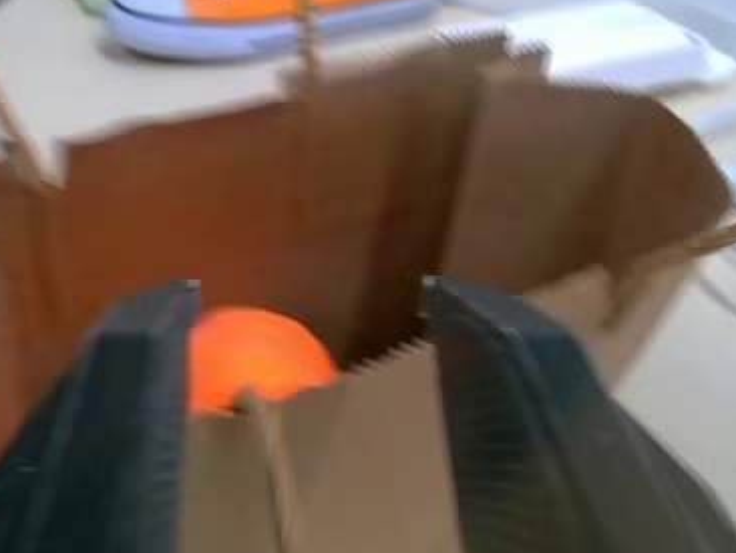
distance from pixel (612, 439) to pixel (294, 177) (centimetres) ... 18
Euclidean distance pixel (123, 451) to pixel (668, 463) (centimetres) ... 4
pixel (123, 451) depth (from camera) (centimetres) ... 6
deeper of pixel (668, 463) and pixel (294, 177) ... pixel (294, 177)
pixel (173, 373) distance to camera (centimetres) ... 8
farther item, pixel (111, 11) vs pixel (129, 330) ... pixel (111, 11)
